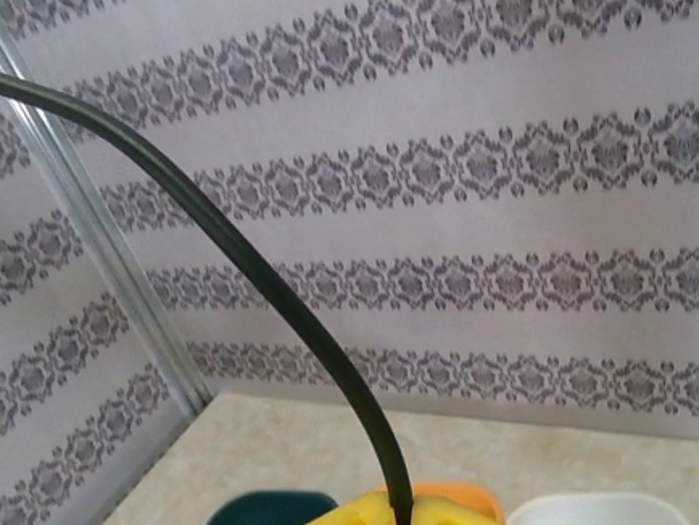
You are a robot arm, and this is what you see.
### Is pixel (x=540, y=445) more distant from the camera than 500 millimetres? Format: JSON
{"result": true}

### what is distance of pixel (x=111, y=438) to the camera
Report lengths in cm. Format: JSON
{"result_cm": 94.1}

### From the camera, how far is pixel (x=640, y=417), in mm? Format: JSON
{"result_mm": 668}

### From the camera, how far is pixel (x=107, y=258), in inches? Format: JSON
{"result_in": 36.6}

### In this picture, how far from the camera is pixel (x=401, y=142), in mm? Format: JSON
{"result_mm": 636}

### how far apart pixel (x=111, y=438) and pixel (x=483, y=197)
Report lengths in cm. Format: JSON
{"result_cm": 66.1}

